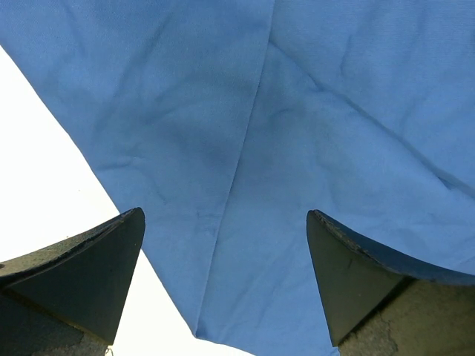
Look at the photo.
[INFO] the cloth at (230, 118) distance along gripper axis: 0.103 meters
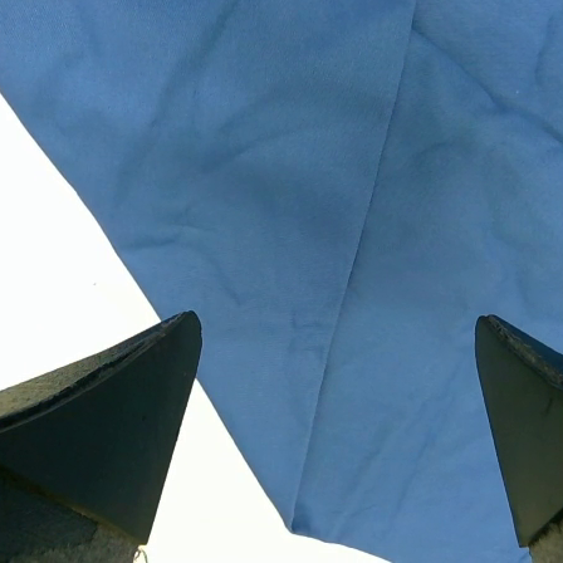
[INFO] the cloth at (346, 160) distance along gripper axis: 0.102 meters
